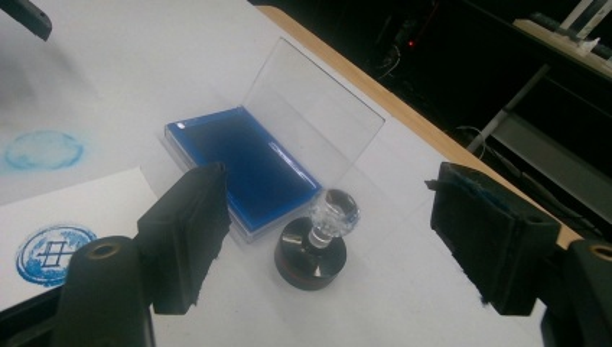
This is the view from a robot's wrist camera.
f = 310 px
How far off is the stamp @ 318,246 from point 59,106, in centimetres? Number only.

26

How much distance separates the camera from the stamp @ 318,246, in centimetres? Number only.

22

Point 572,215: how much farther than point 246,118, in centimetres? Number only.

110

